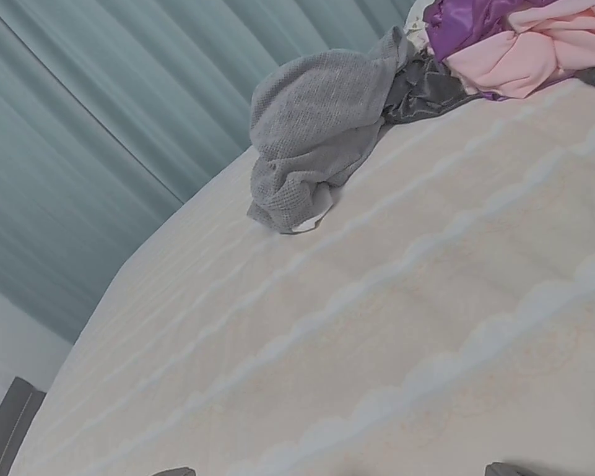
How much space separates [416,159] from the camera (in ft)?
0.879

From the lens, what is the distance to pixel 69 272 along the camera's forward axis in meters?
1.851

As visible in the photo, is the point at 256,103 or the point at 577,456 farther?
the point at 256,103

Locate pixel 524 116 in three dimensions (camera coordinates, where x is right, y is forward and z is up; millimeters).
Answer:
(171, 215, 104)

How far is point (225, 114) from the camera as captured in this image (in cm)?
145.6

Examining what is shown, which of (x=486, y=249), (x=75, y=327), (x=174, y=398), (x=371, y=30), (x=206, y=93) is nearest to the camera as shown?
(x=486, y=249)

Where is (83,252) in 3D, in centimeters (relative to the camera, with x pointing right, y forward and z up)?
(-129.4, 178.3, -3.2)

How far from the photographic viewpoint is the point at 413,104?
0.341 meters

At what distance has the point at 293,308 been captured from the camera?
8.64 inches

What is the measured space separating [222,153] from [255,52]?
47.2 centimetres

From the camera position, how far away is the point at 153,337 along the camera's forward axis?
0.388 m

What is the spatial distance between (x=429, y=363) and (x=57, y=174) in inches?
78.79

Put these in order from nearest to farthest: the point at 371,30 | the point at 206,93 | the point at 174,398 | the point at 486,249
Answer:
the point at 486,249
the point at 174,398
the point at 371,30
the point at 206,93

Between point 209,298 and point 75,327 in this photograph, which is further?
point 75,327

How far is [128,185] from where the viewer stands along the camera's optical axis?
1601 mm

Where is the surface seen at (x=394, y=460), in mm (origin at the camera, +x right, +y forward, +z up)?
(36, 98, -83)

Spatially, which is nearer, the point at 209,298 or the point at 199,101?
the point at 209,298

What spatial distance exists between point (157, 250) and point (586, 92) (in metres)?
0.975

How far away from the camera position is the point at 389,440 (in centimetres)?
10.6

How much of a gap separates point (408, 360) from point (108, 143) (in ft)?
5.774

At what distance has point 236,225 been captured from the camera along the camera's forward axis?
48.0cm

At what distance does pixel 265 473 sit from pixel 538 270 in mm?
162

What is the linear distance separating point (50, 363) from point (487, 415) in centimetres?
280.6
